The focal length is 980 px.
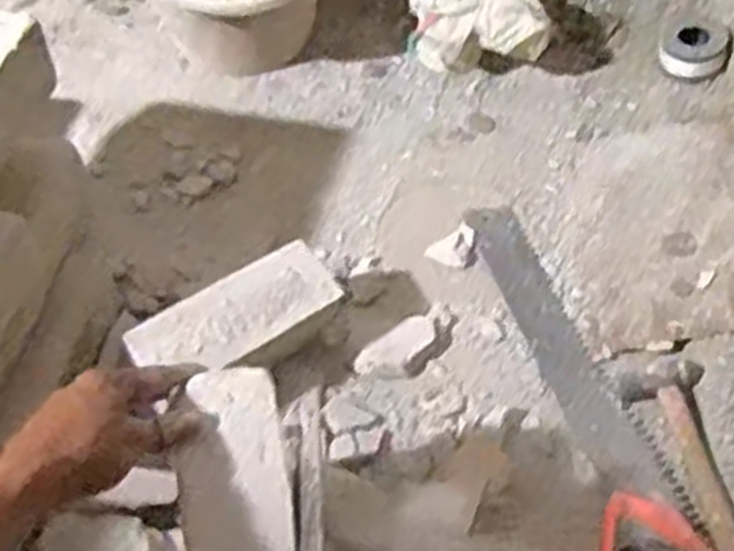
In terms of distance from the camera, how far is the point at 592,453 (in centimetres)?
97.3

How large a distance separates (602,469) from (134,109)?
0.736m

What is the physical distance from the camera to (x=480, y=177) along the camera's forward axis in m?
1.206

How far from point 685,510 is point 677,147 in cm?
46.7

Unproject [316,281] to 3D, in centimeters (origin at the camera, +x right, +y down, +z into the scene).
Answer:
(-4.7, 0.6, 95.1)

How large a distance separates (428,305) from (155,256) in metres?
0.309

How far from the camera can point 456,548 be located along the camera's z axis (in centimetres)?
87.5

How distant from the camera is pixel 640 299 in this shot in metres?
1.061

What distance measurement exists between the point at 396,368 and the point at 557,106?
1.515 ft

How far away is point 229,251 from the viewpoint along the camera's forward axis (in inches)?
44.94

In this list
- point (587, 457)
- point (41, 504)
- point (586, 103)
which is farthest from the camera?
point (586, 103)

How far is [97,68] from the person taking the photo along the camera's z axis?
1313mm

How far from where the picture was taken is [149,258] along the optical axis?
1.112 m

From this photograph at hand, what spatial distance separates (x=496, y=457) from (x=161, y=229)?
0.475 metres

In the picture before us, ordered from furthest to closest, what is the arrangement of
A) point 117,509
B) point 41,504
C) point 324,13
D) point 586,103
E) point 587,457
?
1. point 324,13
2. point 586,103
3. point 587,457
4. point 117,509
5. point 41,504

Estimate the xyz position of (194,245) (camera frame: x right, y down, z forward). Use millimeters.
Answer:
(-194, -35, 1136)

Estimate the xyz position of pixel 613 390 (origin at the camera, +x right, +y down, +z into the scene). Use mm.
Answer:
(255, 119, 1004)

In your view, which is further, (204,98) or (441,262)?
(204,98)

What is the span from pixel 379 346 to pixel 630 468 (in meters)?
0.281

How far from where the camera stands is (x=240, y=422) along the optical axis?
27.45 inches

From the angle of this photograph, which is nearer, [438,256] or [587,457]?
[587,457]

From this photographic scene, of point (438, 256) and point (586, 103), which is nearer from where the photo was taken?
point (438, 256)

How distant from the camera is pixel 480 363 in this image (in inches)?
40.96
